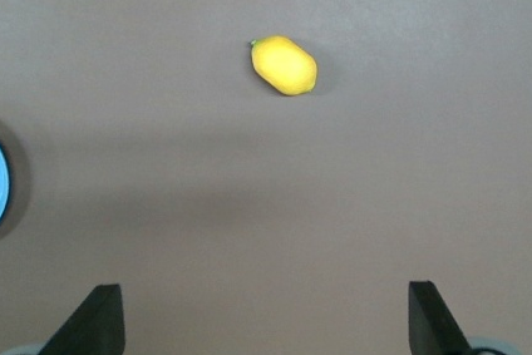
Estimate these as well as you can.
- how far is the lemon away from the gripper tips
(Unit: centimeters) Just the number.
= 42.0
